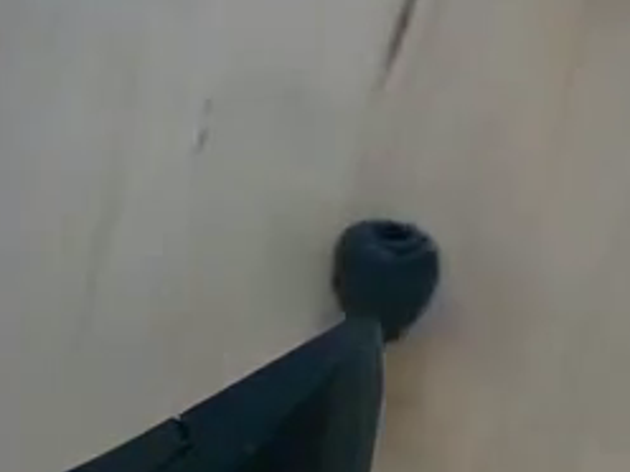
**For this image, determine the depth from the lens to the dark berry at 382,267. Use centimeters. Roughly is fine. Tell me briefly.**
The dark berry at 382,267 sits 18cm from the camera.

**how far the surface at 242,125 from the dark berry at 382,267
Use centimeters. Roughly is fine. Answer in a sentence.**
distance from the surface at 242,125 to the dark berry at 382,267 is roughly 5cm

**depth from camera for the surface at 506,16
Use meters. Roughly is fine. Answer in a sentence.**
The range from the camera to the surface at 506,16 is 0.20m.

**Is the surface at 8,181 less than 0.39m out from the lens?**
yes

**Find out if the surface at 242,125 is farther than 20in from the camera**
no

